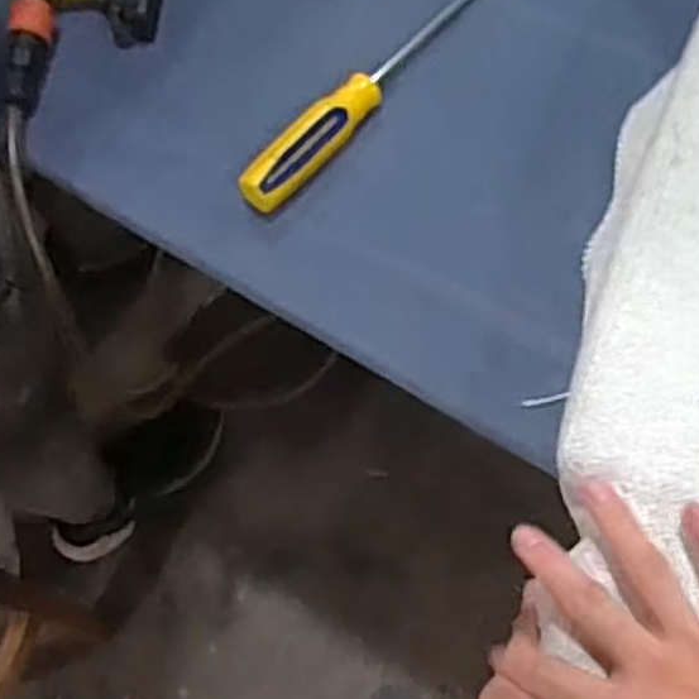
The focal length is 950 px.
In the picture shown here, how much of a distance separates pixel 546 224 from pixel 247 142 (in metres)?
0.210

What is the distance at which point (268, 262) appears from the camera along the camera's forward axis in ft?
2.033

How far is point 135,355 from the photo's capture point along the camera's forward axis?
1.392m

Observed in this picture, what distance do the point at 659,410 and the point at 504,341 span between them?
0.441 feet

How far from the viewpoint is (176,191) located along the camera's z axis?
645 mm

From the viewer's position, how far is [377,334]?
59.6 centimetres

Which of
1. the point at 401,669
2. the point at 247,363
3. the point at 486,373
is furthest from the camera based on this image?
the point at 247,363

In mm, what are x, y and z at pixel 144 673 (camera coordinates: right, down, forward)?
(-264, 420, 1248)

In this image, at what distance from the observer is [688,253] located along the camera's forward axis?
1.604 feet

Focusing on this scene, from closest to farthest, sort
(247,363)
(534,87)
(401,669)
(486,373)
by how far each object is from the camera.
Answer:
(486,373) → (534,87) → (401,669) → (247,363)

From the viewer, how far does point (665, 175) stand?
509 mm

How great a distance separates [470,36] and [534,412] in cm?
27.8

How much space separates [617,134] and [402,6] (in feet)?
0.620

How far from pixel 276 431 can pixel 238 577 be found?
0.668 feet

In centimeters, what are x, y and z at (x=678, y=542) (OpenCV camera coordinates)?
(15.8, 9.3, 44.2)

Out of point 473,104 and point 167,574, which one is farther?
point 167,574

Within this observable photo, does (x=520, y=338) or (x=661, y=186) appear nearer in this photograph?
(x=661, y=186)

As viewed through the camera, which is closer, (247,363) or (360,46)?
(360,46)

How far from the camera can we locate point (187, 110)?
680 millimetres

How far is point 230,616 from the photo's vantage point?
126.5 centimetres

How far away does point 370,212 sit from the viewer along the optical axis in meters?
0.627

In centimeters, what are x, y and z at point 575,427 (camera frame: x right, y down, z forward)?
(11.7, 4.0, 48.3)

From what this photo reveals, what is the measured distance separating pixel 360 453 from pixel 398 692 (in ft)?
1.070
